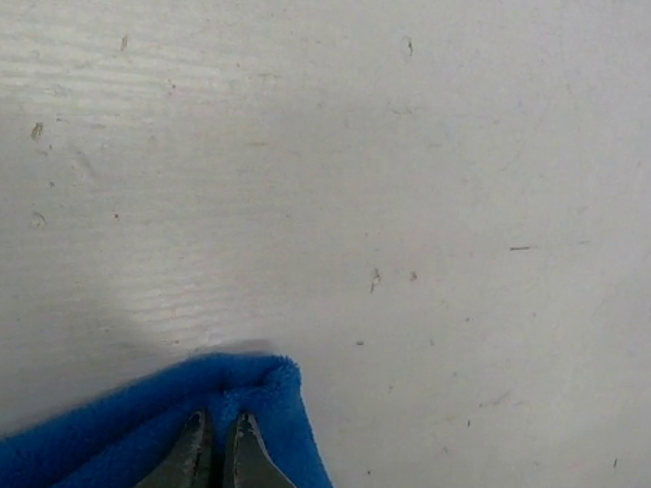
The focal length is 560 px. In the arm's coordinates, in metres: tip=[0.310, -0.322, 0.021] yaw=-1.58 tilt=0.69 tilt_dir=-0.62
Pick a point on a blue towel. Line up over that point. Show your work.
Blue towel: at (44, 480)
Going straight down, the gripper lands at: (218, 411)
Gap right in the image ≈ -0.046 m
Gap up in the image ≈ -0.008 m
Image right, in the arm's axes = (cos(yaw), sin(yaw)) = (cos(-1.58), sin(-1.58)) = (-0.009, -1.000)
Image up, in the arm's axes = (-sin(yaw), cos(yaw)) = (1.000, -0.009)
Move = gap right × image right + gap up × image up = -0.046 × (-0.009, -1.000) + (-0.008) × (1.000, -0.009) = (-0.008, 0.046) m
Target = tip + move = (0.310, -0.322) + (-0.008, 0.046) = (0.302, -0.276) m
Distance to move = √((-0.008)² + 0.046²) = 0.047 m
Lined up to begin with (within 0.02 m)? 0.047 ≥ 0.02, so no
